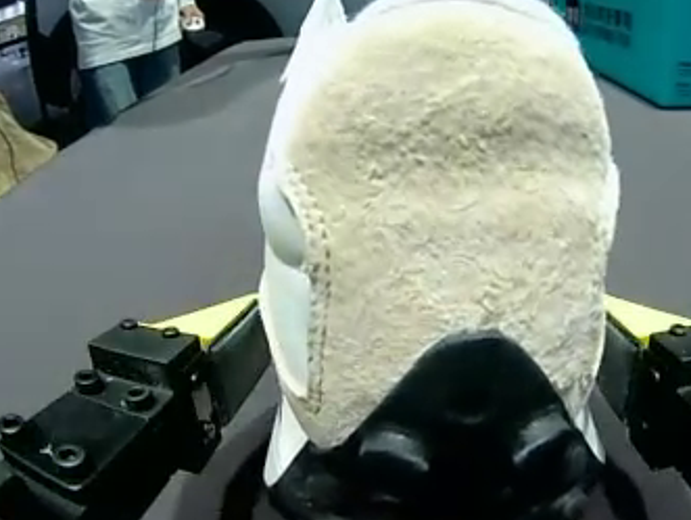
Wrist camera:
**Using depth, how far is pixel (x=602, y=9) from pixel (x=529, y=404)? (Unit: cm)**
around 56.9 centimetres

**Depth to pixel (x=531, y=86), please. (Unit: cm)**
around 5.3 centimetres

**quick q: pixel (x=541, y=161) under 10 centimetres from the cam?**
yes

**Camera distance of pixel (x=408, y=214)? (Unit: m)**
around 0.060 metres

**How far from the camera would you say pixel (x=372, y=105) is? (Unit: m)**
around 0.057 metres

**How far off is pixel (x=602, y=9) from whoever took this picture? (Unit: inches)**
around 16.5 inches

